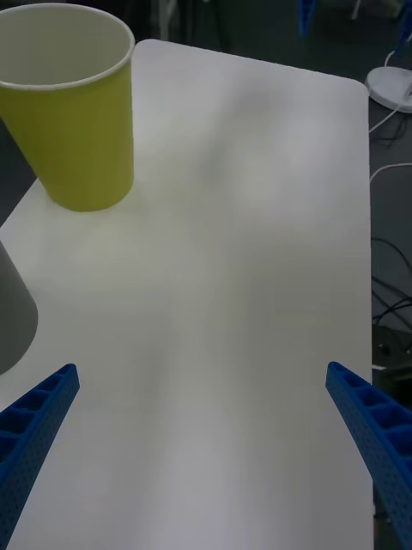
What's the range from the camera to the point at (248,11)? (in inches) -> approx. 110.5 inches
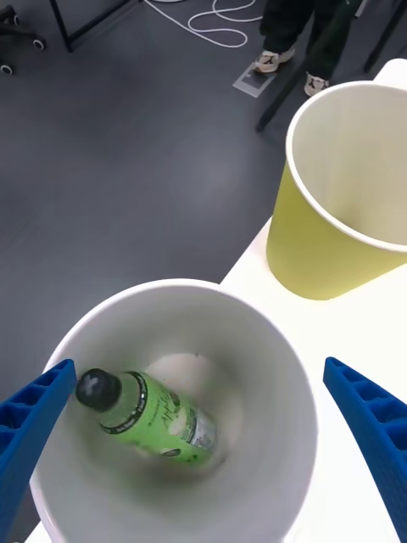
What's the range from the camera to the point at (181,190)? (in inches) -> approx. 59.0 inches
